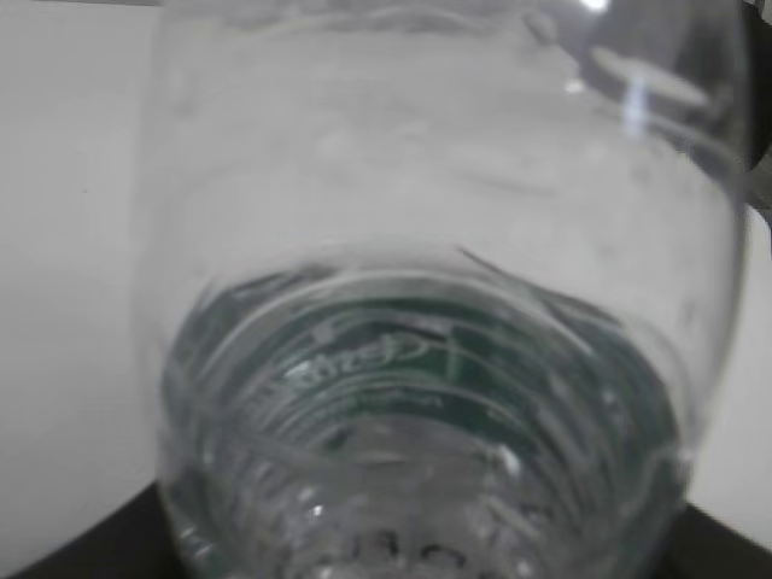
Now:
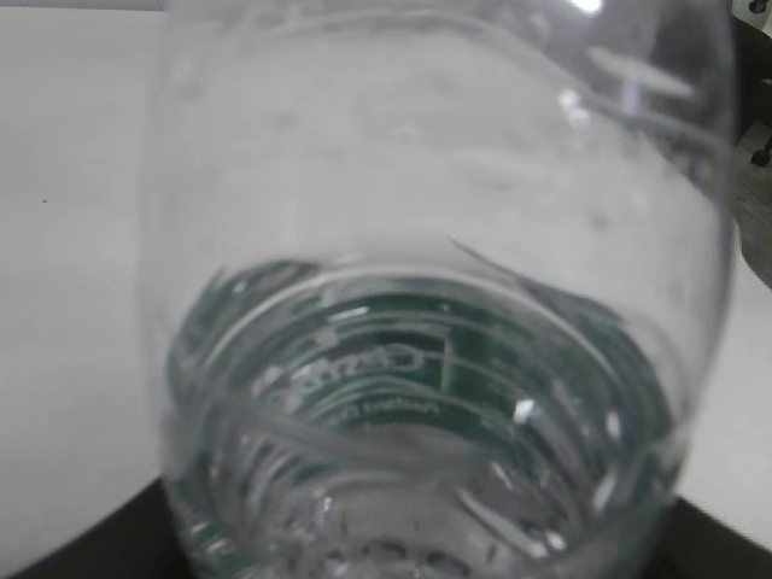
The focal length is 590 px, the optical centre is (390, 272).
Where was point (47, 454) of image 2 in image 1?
[86, 435]
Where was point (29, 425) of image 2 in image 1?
[69, 406]
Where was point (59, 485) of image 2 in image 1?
[97, 465]
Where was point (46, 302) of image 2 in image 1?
[85, 290]
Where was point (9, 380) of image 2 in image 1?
[50, 363]
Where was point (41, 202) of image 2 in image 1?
[81, 194]
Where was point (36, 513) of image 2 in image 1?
[75, 491]
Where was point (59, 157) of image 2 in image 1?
[98, 151]
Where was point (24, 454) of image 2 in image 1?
[64, 434]
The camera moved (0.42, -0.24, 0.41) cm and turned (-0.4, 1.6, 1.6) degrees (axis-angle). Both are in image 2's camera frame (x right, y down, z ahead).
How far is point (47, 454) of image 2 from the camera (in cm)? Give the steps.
Match in image 1: (86, 435)
Lens distortion: small
Corrected for the turn = (86, 435) rotated by (0.4, -1.6, -1.6) degrees = (70, 442)
Shift in x = 70 - 47 = 23 px
Pixels from centre = 70 - 390 = -320 px
Depth = (focal length * move right - pixels from centre * move ahead) / shift = (590 * 0.42 - (-320) * 0.41) / 23 = (247.8 - (-131.2)) / 23 = 379 / 23 = 16.5 cm
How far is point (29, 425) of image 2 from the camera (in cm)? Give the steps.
Match in image 1: (69, 406)
Lens distortion: small
Corrected for the turn = (69, 406) rotated by (0.4, -1.6, -1.6) degrees = (52, 413)
Shift in x = 52 - 29 = 23 px
Pixels from centre = 52 - 390 = -338 px
Depth = (focal length * move right - pixels from centre * move ahead) / shift = (590 * 0.42 - (-338) * 0.41) / 23 = (247.8 - (-138.58)) / 23 = 386.38 / 23 = 16.8 cm
